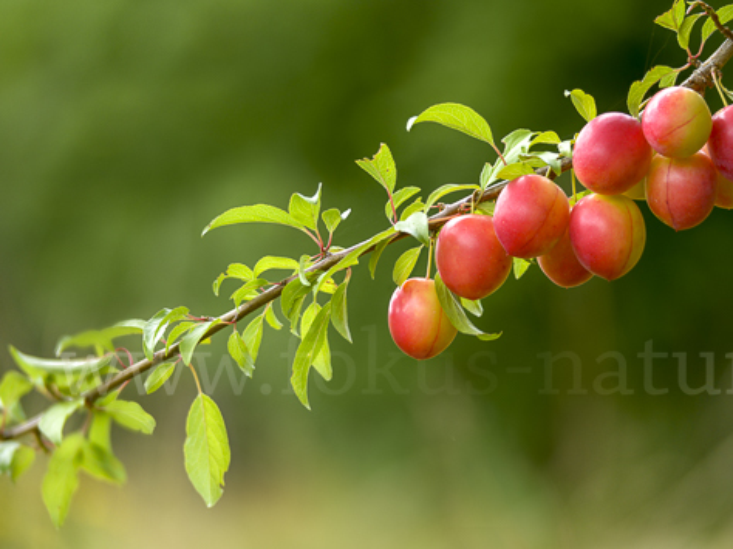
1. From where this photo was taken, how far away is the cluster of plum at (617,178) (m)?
0.31 m
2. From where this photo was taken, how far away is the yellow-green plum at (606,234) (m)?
0.32 m
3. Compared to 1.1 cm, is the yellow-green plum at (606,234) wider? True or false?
true
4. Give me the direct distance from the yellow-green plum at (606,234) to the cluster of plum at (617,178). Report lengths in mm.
19 mm
